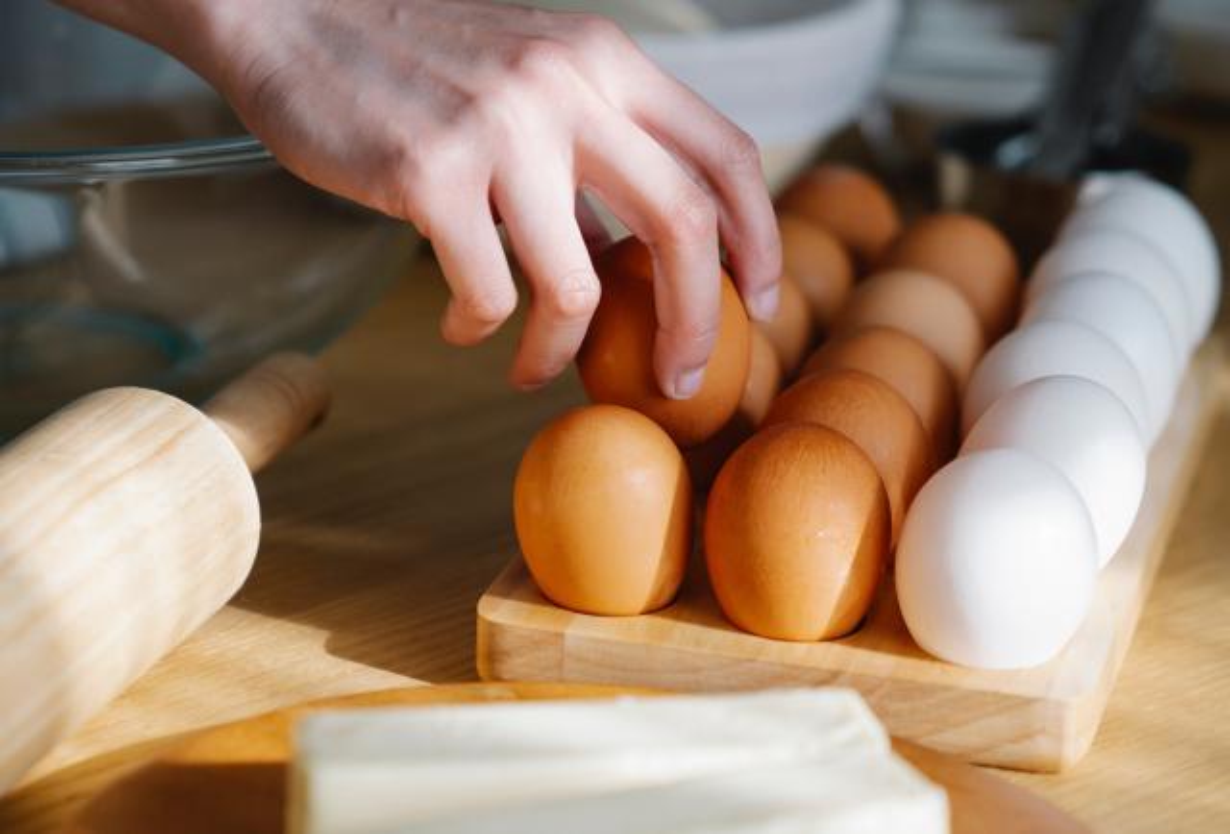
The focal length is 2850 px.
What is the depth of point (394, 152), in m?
0.681
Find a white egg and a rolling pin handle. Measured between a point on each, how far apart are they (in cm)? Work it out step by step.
White egg: at (996, 562), depth: about 65.4 cm
Rolling pin handle: at (271, 406), depth: about 76.0 cm
Difference across the image: about 18.3 cm
Depth difference = 76.0 - 65.4 = 10.6 cm
Straight-line distance = sqrt(difference across the image^2 + depth difference^2) = sqrt(18.3^2 + 10.6^2) = 21.1 cm
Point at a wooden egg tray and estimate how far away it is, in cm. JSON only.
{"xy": [881, 644], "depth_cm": 68.4}
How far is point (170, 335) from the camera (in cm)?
83.9
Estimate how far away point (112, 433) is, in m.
0.681
